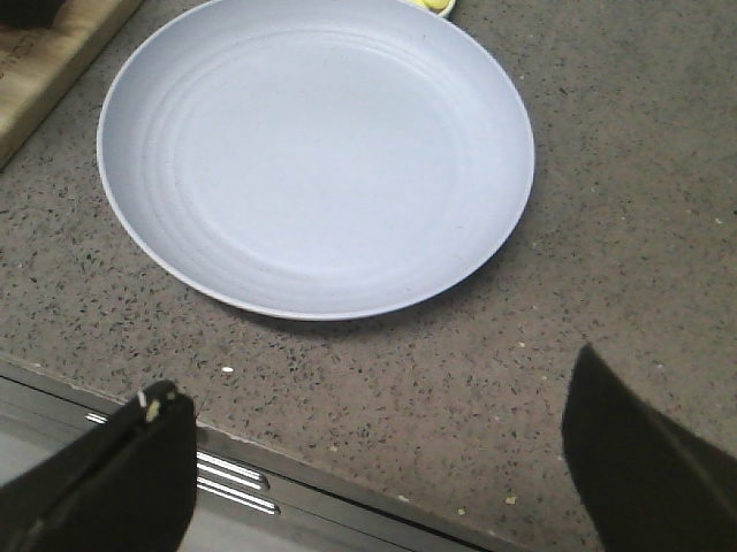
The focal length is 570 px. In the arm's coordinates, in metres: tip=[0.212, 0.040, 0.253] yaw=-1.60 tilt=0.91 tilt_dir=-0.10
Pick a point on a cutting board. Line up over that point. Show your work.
Cutting board: pixel (42, 60)
Where the gripper would land: (349, 518)
Error right in the picture ≈ -0.179 m
Error up in the picture ≈ 0.241 m
Picture right, in the arm's axes = (cos(yaw), sin(yaw)) = (cos(-1.60), sin(-1.60)) = (-0.029, -1.000)
Picture up, in the arm's axes = (-sin(yaw), cos(yaw)) = (1.000, -0.029)
Move = error right * picture right + error up * picture up = -0.179 * (-0.029, -1.000) + 0.241 * (1.000, -0.029) = (0.246, 0.172) m
Goal = tip + move = (0.212, 0.040) + (0.246, 0.172) = (0.458, 0.212) m
Distance to move = sqrt(0.246^2 + 0.172^2) = 0.300 m
Lined up to begin with (within 0.02 m)? 0.300 >= 0.02, so no
